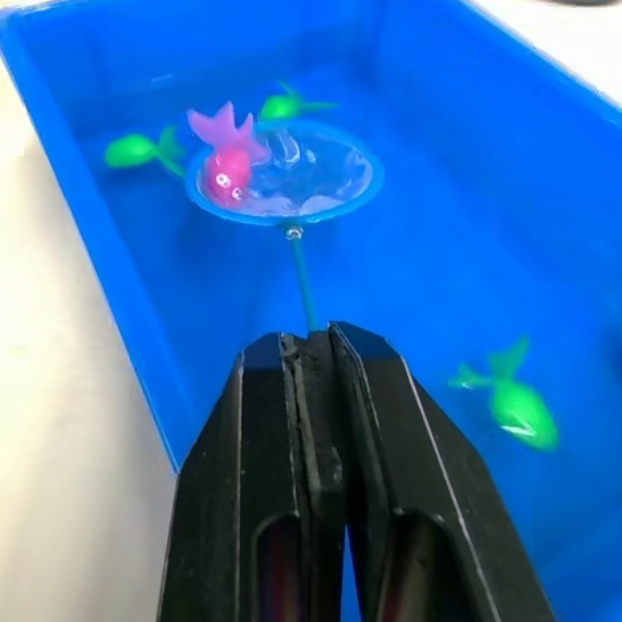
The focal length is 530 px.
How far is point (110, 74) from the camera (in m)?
0.252
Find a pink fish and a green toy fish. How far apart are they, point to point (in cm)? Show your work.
Pink fish: pixel (239, 151), depth ≈ 22.3 cm
Green toy fish: pixel (135, 150), depth ≈ 25.3 cm
Difference in the image plane ≈ 5.3 cm
Depth difference = 25.3 − 22.3 = 3.0 cm
Straight-line distance = √(difference in the image plane² + depth difference²) = √(5.3² + 3.0²) = 6.1 cm
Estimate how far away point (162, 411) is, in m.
0.123
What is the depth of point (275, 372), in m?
0.074
